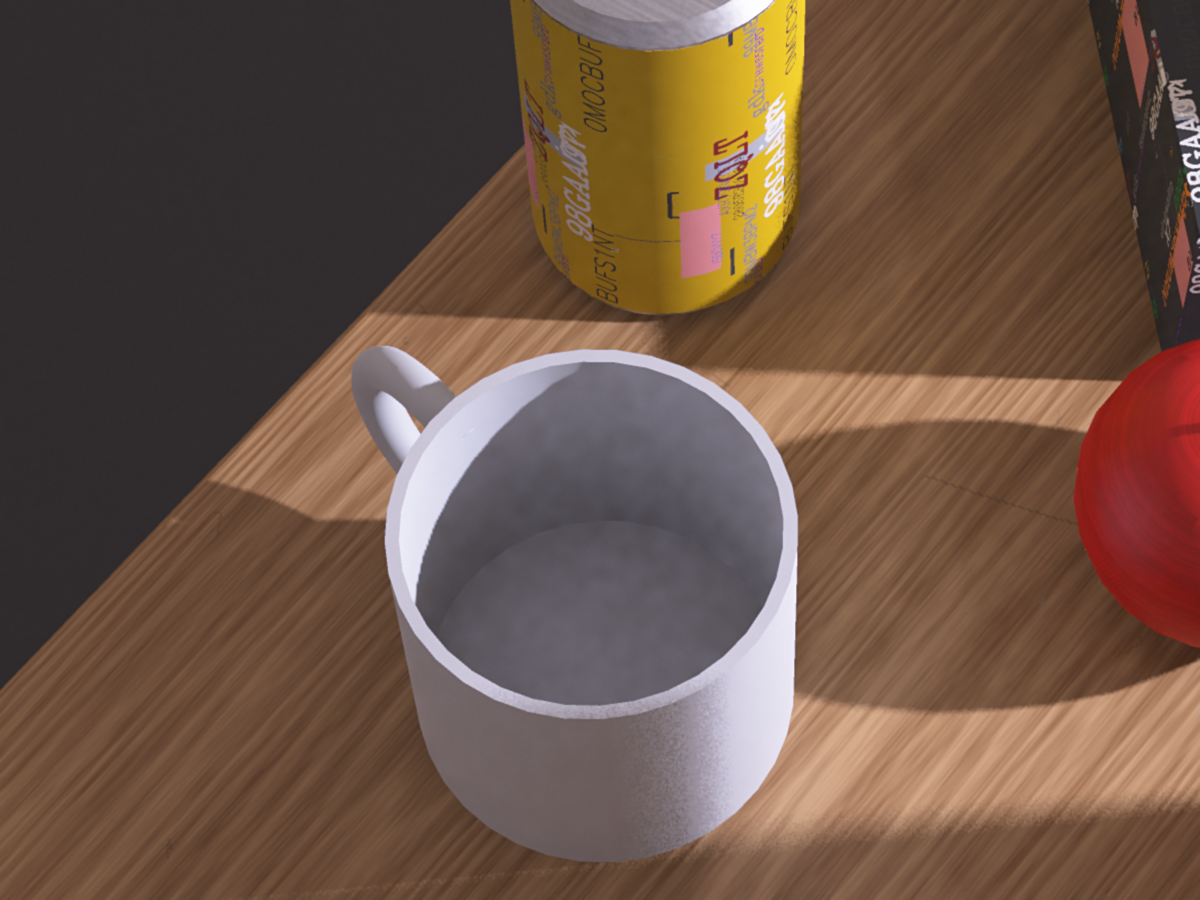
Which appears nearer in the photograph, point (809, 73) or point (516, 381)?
point (516, 381)

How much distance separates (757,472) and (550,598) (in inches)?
3.14

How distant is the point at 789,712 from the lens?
805mm

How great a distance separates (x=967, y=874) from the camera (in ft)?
2.60

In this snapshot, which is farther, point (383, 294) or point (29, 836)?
point (383, 294)

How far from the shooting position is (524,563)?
82.7 cm

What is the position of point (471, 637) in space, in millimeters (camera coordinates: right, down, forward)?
(-30, 43, 819)

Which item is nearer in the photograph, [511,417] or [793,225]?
[511,417]

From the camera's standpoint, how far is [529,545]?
2.720ft

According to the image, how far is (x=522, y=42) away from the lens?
789 millimetres

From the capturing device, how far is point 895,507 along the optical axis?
32.87 inches

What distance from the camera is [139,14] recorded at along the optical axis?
174.1cm

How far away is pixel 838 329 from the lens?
0.86 meters

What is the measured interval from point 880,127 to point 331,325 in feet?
2.61

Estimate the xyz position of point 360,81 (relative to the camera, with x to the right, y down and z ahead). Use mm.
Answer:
(-116, -179, 1718)

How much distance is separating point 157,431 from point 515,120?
233 millimetres

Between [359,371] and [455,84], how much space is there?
940 mm

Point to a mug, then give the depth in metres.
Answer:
(589, 593), 0.823 metres
